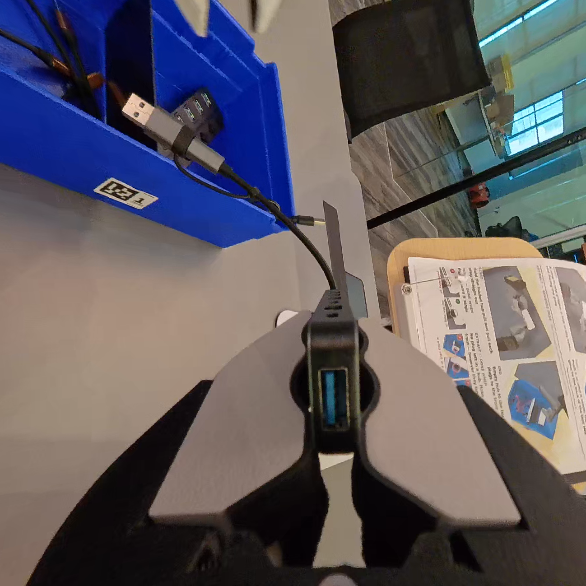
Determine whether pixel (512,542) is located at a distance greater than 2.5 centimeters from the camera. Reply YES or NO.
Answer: YES
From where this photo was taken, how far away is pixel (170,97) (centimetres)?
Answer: 47.6 centimeters
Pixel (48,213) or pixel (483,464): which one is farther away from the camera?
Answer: pixel (48,213)
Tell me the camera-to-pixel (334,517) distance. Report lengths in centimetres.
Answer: 46.6 centimeters
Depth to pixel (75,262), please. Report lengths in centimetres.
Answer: 32.8 centimeters
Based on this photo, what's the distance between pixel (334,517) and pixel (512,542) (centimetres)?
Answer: 50.1 centimeters
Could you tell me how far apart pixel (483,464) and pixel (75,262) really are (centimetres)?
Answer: 34.2 centimeters
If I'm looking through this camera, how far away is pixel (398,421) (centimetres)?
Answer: 7.6 centimeters
